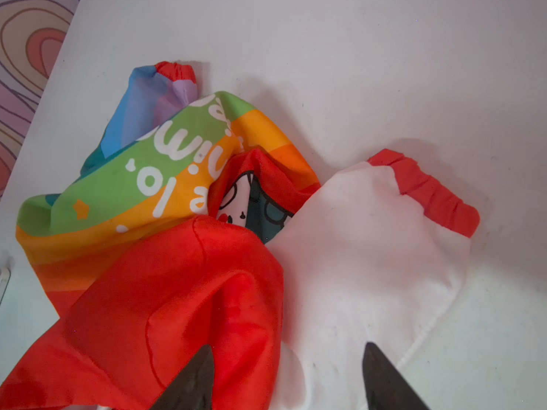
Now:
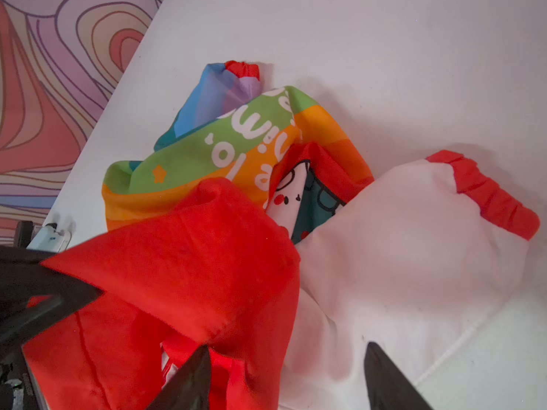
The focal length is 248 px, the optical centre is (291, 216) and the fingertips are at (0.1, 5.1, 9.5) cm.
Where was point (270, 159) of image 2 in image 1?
[204, 179]
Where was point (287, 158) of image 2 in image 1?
[227, 172]
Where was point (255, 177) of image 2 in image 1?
[190, 202]
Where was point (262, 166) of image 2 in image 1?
[196, 189]
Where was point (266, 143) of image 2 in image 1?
[197, 163]
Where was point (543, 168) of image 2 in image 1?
[481, 159]
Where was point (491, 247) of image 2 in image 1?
[436, 247]
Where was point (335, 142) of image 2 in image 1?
[277, 149]
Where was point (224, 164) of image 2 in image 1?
[152, 192]
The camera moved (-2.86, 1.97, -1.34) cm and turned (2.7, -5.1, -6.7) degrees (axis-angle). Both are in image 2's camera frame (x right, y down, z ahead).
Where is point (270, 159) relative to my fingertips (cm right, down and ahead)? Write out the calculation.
In image 1: (204, 179)
Lens distortion: small
Corrected for the turn = (204, 179) rotated by (-2.7, 5.1, 6.7) degrees = (233, 183)
Disparity in x = 233 - 270 = -37 px
Pixels from centre = 233 - 291 = -58 px
Depth = (focal length · move right - pixels from centre · move ahead) / disparity = (248 · (-2.86) - (-58) · (-1.34)) / (-37) = (-709.28 - 77.72) / (-37) = -787 / (-37) = 21.3 cm
Right of the camera ≈ -1.8 cm
Down from the camera ≈ -4.5 cm
Offset = (right, down, depth) - fingertips = (-1.8, -4.5, 21.3) - (0.1, 5.1, 9.5) = (-1.9, -9.6, 11.8) cm
Would the fingertips close on that exact spot? no
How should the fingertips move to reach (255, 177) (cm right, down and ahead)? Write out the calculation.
In image 1: (190, 202)
Lens distortion: small
Corrected for the turn = (190, 202) rotated by (-2.7, 5.1, 6.7) degrees = (217, 204)
Disparity in x = 217 - 255 = -38 px
Pixels from centre = 217 - 291 = -74 px
Depth = (focal length · move right - pixels from centre · move ahead) / disparity = (248 · (-2.86) - (-74) · (-1.34)) / (-38) = (-709.28 - 99.16) / (-38) = -808.44 / (-38) = 21.3 cm
Right of the camera ≈ -3.1 cm
Down from the camera ≈ -3.1 cm
Offset = (right, down, depth) - fingertips = (-3.1, -3.1, 21.3) - (0.1, 5.1, 9.5) = (-3.2, -8.2, 11.8) cm
Would the fingertips close on that exact spot? no
